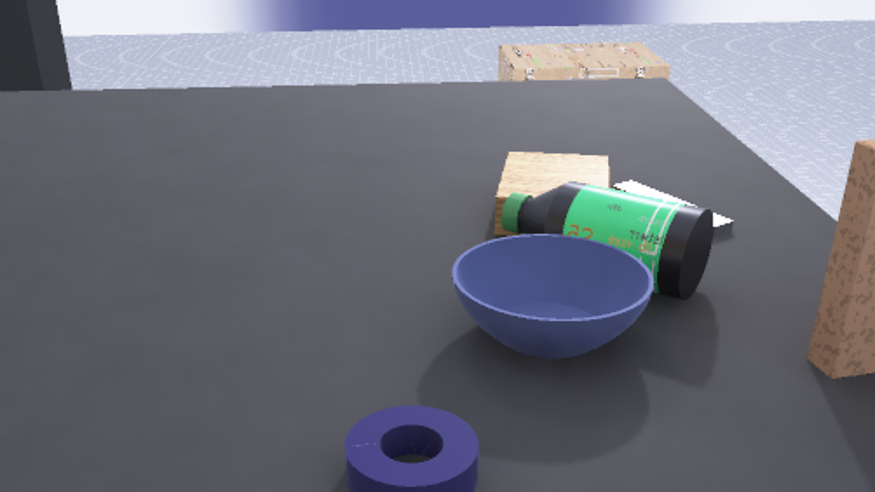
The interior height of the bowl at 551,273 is 3.9 centimeters.
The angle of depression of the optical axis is 24 deg.
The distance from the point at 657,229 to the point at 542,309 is 9.2 centimeters.
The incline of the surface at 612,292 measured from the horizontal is 52 deg.
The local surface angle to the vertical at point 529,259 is 28 deg.
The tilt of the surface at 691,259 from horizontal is 89 deg.
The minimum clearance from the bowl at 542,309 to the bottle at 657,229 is 0.6 centimeters.
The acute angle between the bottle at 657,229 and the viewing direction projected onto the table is 57 deg.
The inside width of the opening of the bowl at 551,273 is 12.0 centimeters.
